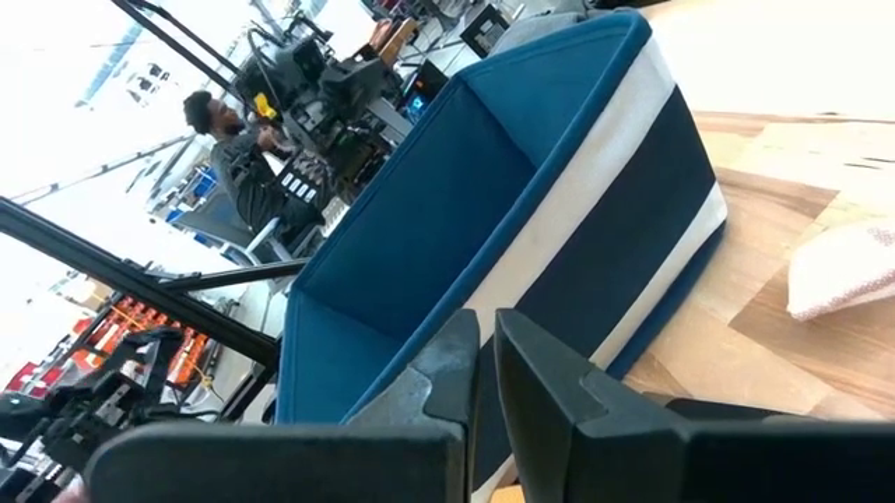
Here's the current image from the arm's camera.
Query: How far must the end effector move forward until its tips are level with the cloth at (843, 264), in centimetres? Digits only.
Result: 8.2
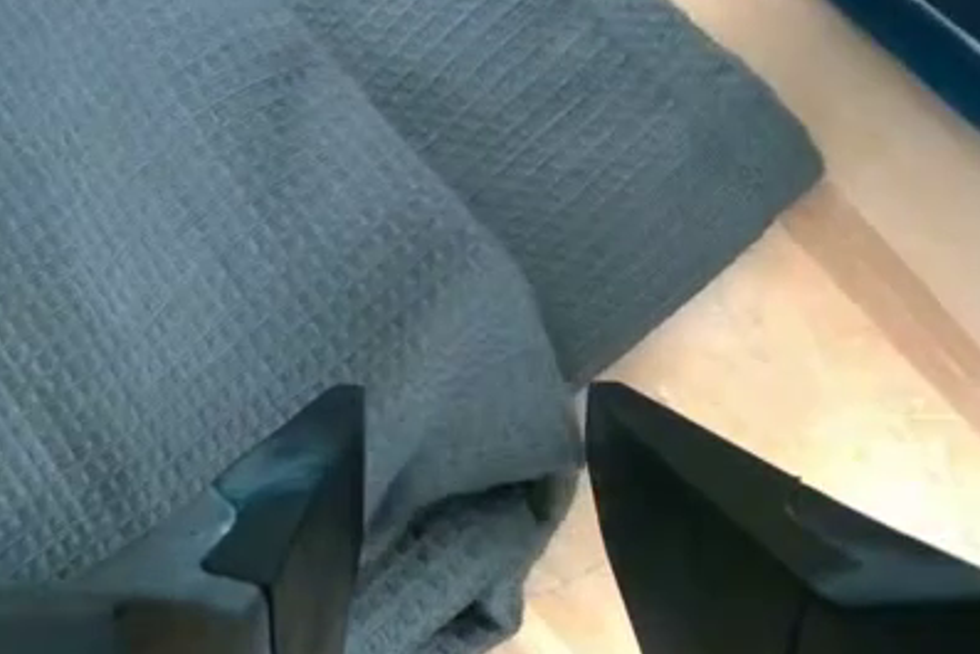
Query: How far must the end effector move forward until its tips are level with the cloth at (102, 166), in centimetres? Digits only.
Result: 5.3
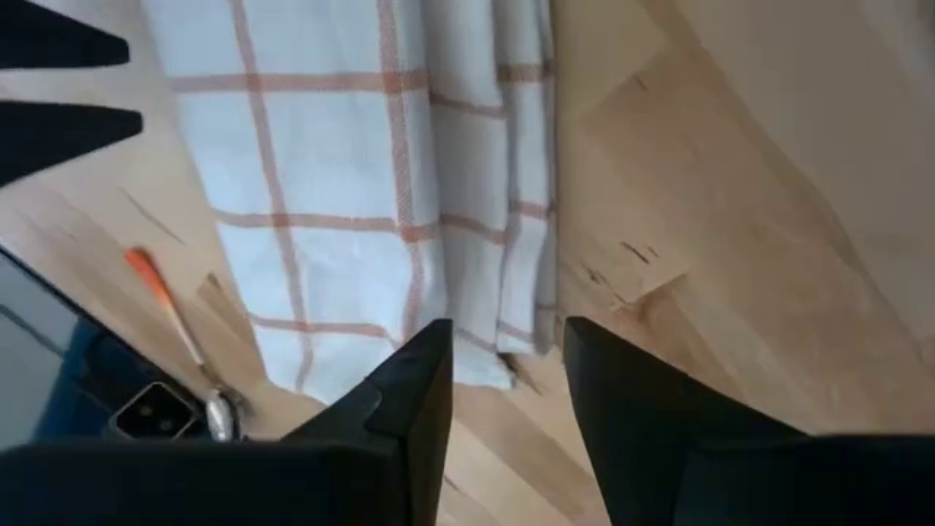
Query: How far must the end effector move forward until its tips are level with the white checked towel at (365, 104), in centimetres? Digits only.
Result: 7.4
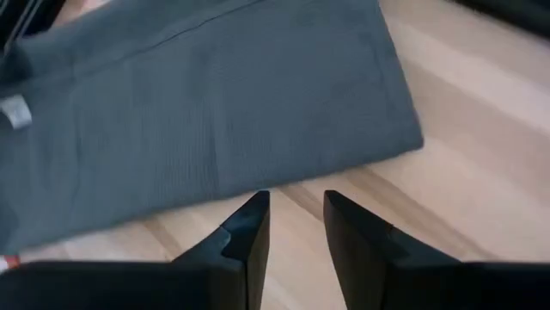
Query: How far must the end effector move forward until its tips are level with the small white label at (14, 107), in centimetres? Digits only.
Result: 24.5
